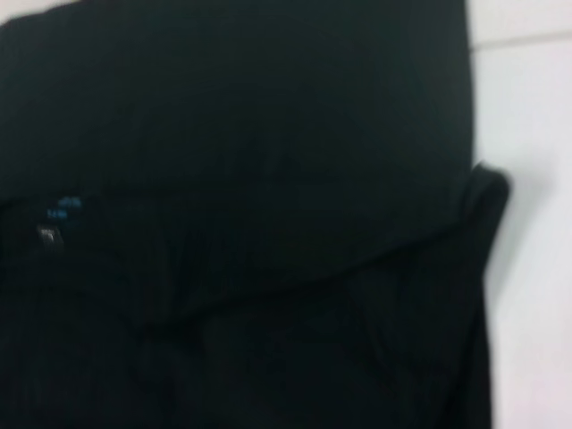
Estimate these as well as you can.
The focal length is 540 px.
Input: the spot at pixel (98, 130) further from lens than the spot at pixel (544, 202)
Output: yes
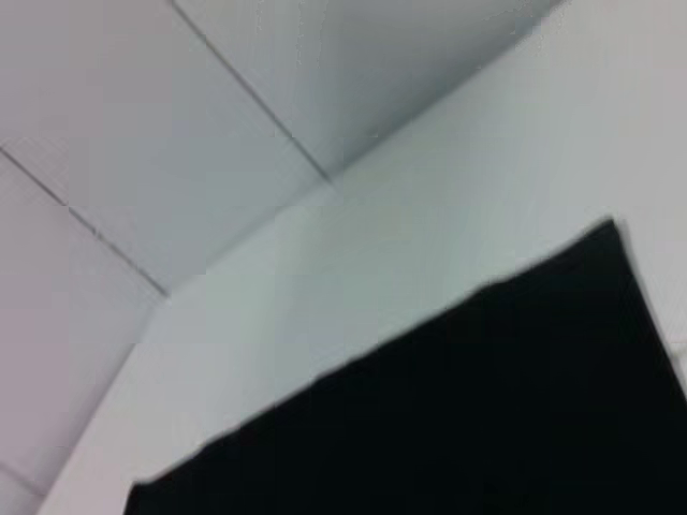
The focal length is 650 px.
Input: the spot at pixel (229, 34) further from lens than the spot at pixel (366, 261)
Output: yes
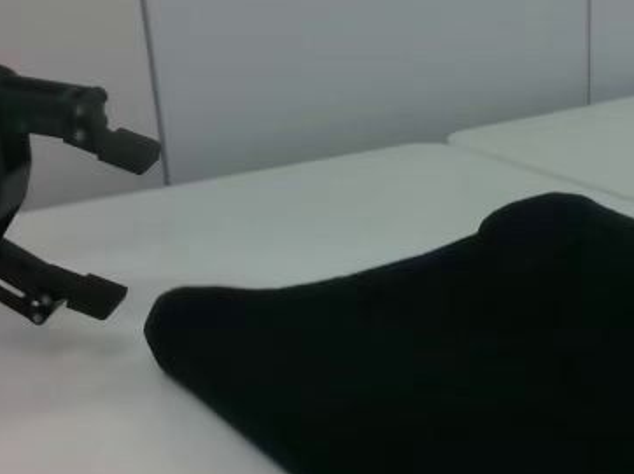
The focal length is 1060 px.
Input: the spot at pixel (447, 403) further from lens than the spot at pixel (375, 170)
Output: no
